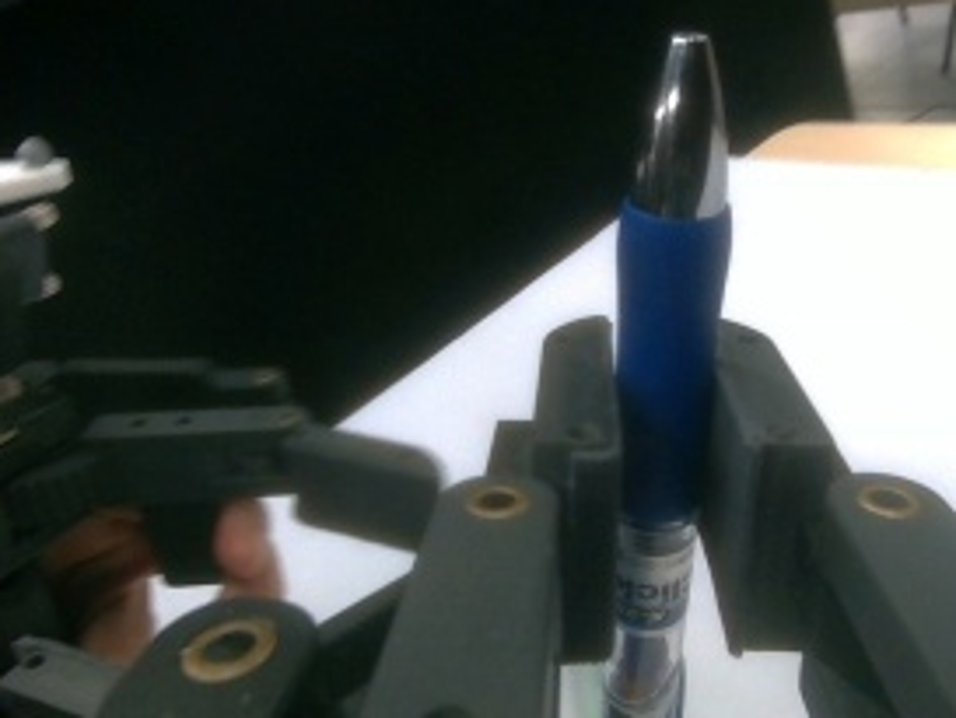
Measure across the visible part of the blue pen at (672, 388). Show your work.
Real size ≈ 1.0 cm
Edges: (617, 387), (712, 390)
Size in pixels = √((712 - 617)² + (390 - 387)²) = 95 px
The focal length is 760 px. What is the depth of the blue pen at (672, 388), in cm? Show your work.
Distance from the camera = focal length × real size / size in pixels = 760 × 1.0 / 95 = 8.0 cm
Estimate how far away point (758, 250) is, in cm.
46.3
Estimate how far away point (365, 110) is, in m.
1.089
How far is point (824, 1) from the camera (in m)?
1.309
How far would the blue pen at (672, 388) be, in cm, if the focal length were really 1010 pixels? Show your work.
Distance from the camera = focal length × real size / size in pixels = 1010 × 1.0 / 95 = 10.6 cm
